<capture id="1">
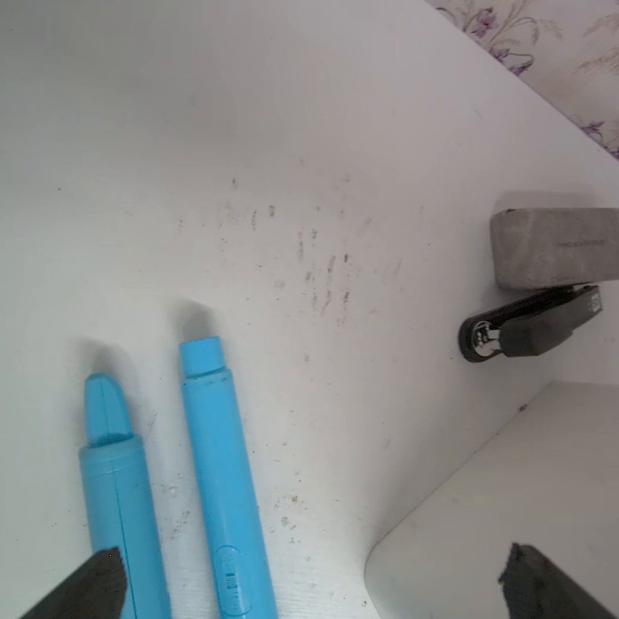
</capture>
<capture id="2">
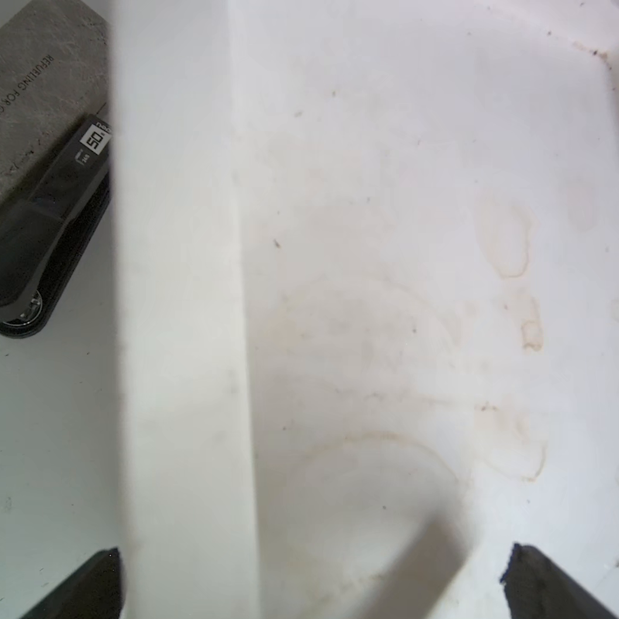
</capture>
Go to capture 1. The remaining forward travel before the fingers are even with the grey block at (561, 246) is 28.6 cm.
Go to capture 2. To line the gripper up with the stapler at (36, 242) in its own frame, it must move 3.4 cm up.
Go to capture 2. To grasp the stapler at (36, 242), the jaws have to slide left.
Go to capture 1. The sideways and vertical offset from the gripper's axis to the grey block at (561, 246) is 21.7 cm to the right and 0.5 cm up.
